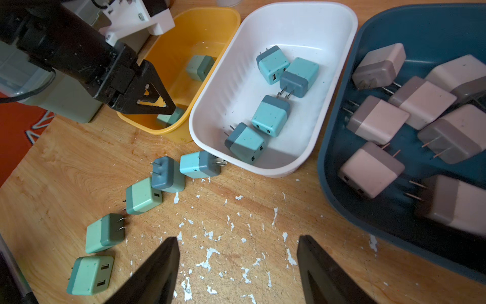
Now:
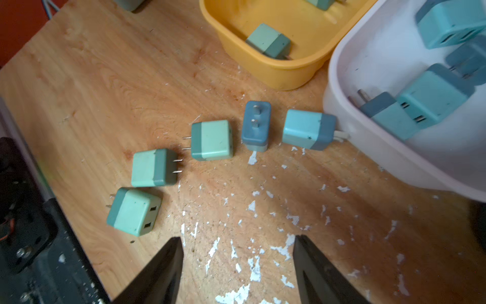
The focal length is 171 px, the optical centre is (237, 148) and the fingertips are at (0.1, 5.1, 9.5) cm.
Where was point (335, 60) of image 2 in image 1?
[191, 117]
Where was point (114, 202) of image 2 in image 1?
[72, 272]
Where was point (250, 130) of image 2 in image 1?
[156, 179]
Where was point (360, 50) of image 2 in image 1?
[230, 99]
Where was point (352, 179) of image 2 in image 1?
[243, 188]
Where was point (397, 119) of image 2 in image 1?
[249, 137]
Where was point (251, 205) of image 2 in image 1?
[179, 235]
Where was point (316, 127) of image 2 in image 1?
[197, 161]
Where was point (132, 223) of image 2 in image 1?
[85, 285]
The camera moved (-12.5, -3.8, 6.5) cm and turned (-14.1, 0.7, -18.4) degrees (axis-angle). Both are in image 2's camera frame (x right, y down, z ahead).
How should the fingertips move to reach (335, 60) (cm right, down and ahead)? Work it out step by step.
In image 1: (191, 117)
Lens distortion: small
Without the rotation = (191, 117) rotated by (14.1, -0.7, 18.4) degrees = (205, 56)
Disparity in x = 205 − 335 = -130 px
Pixels from centre = 205 − 237 = -32 px
Depth = (focal length × move right − pixels from centre × move ahead) / disparity = (171 × (-12.5) − (-32) × 6.5) / (-130) = (-2137.5 − (-208)) / (-130) = -1929.5 / (-130) = 14.8 cm
Right of the camera ≈ 8.5 cm
Down from the camera ≈ -7.1 cm
Offset = (right, down, depth) − fingertips = (8.5, -7.1, 14.8) − (0.1, 5.1, 9.5) = (8.4, -12.2, 5.3) cm
Is that point where the fingertips would close? no
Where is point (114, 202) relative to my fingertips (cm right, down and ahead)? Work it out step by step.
In image 1: (72, 272)
Lens distortion: small
Without the rotation = (72, 272) rotated by (14.1, -0.7, 18.4) degrees = (62, 168)
Disparity in x = 62 − 114 = -52 px
Pixels from centre = 62 − 237 = -175 px
Depth = (focal length × move right − pixels from centre × move ahead) / disparity = (171 × (-12.5) − (-175) × 6.5) / (-52) = (-2137.5 − (-1137.5)) / (-52) = -1000 / (-52) = 19.2 cm
Right of the camera ≈ -14.0 cm
Down from the camera ≈ 5.7 cm
Offset = (right, down, depth) − fingertips = (-14.0, 5.7, 19.2) − (0.1, 5.1, 9.5) = (-14.1, 0.6, 9.7) cm
Is that point where the fingertips would close? no
